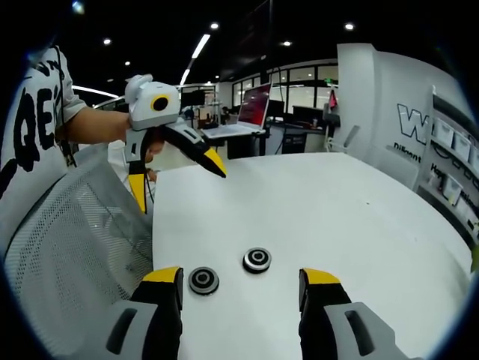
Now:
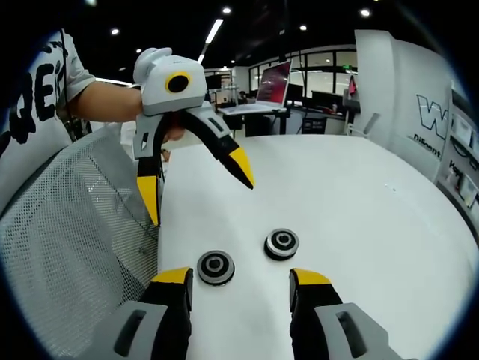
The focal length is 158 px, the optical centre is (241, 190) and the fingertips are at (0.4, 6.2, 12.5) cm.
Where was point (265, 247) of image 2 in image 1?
[243, 263]
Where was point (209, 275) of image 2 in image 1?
[199, 286]
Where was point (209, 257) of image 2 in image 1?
[198, 272]
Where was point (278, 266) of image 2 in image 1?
[255, 279]
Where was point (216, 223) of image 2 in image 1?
[201, 242]
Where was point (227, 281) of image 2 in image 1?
[214, 291]
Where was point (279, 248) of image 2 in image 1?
[255, 264]
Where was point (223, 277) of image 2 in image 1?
[210, 288]
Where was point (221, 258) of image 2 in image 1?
[208, 273]
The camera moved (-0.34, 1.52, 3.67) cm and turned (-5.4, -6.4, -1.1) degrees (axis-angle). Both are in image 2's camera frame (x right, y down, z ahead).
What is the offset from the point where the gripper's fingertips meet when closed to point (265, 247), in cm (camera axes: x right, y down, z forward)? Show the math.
In image 1: (243, 263)
Lens distortion: small
Without the rotation = (243, 263) rotated by (5.4, 6.4, 1.1) degrees = (259, 246)
Disparity in x = 259 - 265 = -6 px, too small to triangulate
Estimated depth: about 19.4 cm
Right of the camera: about 3.1 cm
Down from the camera: about 7.4 cm
From the fingertips = (right, down, depth) - fingertips = (3.1, 7.4, 19.4) - (0.4, 6.2, 12.5) = (2.7, 1.2, 6.9) cm
Between the fingers? no
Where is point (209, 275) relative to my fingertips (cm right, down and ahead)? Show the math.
In image 1: (199, 286)
Lens distortion: too large to triangulate
Estimated depth: about 15.1 cm
Right of the camera: about -3.3 cm
Down from the camera: about 9.1 cm
From the fingertips = (right, down, depth) - fingertips = (-3.3, 9.1, 15.1) - (0.4, 6.2, 12.5) = (-3.7, 2.9, 2.6) cm
Between the fingers? no
